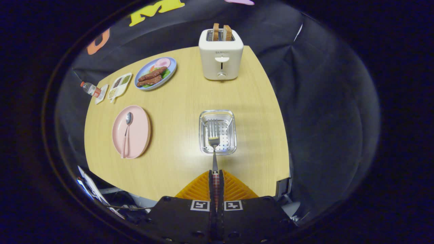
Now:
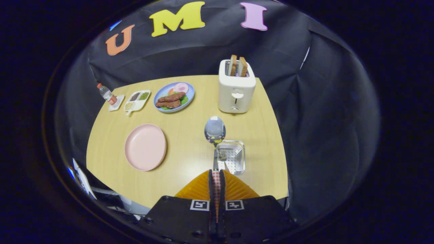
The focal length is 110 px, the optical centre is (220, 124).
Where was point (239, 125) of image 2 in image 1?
[228, 93]
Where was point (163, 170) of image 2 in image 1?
[151, 154]
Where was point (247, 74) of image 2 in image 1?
[231, 39]
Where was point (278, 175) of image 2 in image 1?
[278, 150]
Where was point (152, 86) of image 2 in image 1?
[133, 68]
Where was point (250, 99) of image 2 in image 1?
[238, 64]
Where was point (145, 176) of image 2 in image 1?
[137, 164]
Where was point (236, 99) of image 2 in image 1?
[221, 64]
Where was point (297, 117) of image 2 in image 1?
[294, 88]
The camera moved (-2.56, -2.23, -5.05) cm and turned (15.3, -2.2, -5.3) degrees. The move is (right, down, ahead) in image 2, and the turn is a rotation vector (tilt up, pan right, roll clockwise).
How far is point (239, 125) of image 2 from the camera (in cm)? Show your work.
In image 1: (228, 93)
Lens distortion: too large to triangulate
Depth ≈ 43.7 cm
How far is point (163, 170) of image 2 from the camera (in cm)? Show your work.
In image 1: (151, 154)
Lens distortion: too large to triangulate
Depth ≈ 31.7 cm
